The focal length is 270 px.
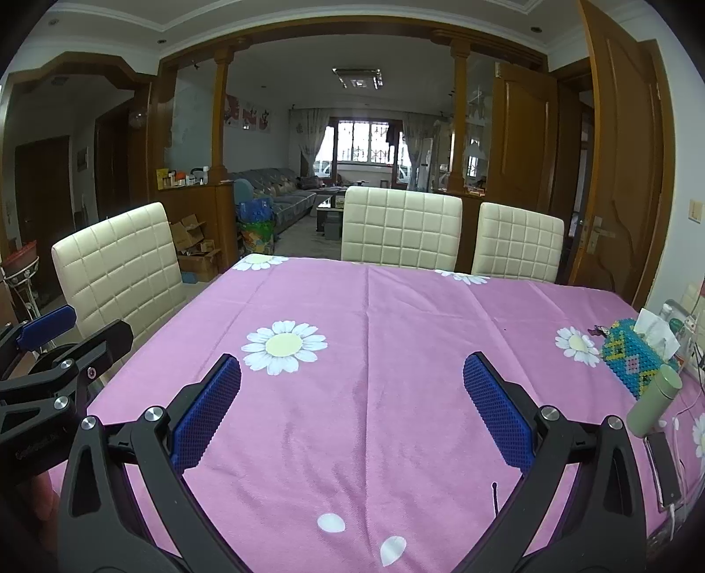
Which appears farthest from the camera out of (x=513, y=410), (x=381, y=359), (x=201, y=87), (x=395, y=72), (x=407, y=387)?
(x=395, y=72)

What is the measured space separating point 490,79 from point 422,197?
1.81 m

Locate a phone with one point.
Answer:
[665, 471]

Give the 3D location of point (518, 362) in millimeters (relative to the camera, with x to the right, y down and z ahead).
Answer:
(291, 138, 396)

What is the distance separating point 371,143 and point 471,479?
5.63 m

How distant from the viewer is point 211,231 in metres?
2.26

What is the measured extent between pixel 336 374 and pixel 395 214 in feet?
2.05

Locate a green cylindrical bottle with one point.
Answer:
(654, 403)

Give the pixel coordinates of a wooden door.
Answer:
(625, 176)

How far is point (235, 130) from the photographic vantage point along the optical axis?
340.8cm

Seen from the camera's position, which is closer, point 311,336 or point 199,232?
point 311,336

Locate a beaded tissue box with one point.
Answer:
(634, 361)

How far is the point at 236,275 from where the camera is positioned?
0.66 metres

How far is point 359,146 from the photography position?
5.01m

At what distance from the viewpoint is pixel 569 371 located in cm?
36.0

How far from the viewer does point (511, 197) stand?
68.65 inches

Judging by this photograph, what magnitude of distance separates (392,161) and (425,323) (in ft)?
17.12

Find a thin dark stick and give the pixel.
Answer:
[495, 500]

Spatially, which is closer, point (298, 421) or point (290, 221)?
point (298, 421)

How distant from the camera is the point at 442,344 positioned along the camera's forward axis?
1.468 ft

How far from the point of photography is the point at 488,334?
47.5 centimetres

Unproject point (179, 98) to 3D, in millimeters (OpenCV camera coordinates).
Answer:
(-1827, -1958, 1946)
